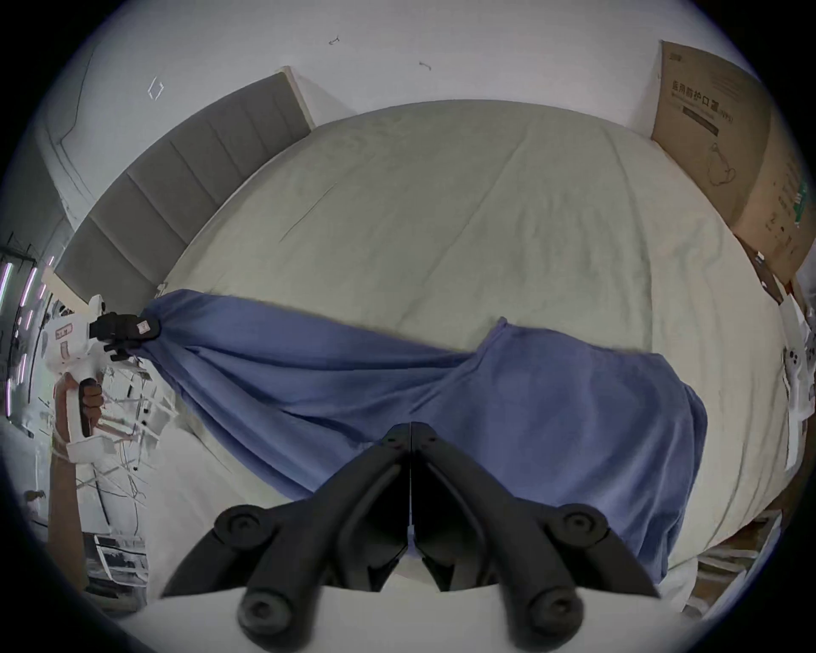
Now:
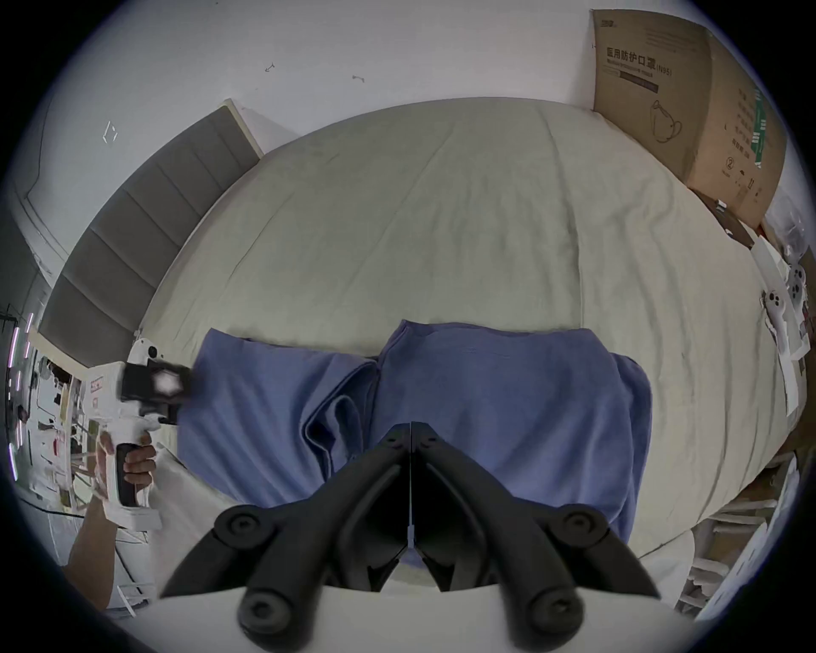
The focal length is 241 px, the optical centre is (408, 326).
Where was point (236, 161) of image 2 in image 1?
[288, 128]
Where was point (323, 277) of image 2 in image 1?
[398, 258]
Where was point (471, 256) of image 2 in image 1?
[559, 266]
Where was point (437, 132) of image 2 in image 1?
[509, 133]
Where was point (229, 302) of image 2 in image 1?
[277, 269]
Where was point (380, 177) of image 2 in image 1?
[455, 167]
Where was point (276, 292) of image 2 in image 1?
[339, 266]
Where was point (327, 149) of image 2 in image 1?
[390, 130]
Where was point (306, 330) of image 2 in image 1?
[377, 313]
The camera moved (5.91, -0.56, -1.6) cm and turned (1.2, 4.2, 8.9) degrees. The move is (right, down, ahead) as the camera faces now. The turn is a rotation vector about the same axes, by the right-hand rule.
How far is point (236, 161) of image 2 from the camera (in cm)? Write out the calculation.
In image 1: (288, 128)
Lens distortion: too large to triangulate
Depth by eye ≈ 70.1 cm
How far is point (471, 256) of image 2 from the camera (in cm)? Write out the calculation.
In image 1: (559, 266)
Lens distortion: too large to triangulate
Depth by eye ≈ 23.1 cm
